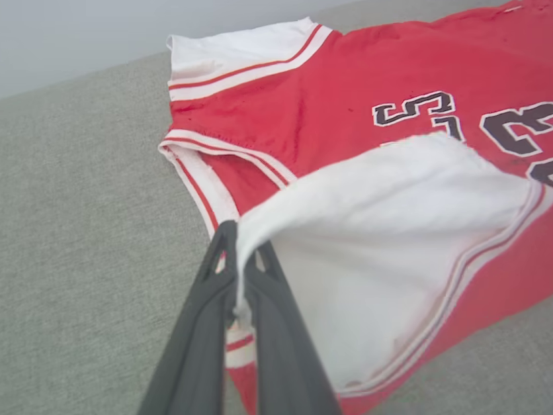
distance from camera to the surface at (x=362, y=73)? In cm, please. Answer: Approx. 29.9 cm.
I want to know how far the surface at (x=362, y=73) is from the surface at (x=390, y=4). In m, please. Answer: Approx. 0.159 m.
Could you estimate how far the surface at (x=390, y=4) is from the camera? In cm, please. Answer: Approx. 38.8 cm.
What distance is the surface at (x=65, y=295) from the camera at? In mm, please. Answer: Approx. 189 mm.
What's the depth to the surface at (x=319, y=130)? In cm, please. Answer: Approx. 25.7 cm.
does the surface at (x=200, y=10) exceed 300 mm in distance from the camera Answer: Yes.
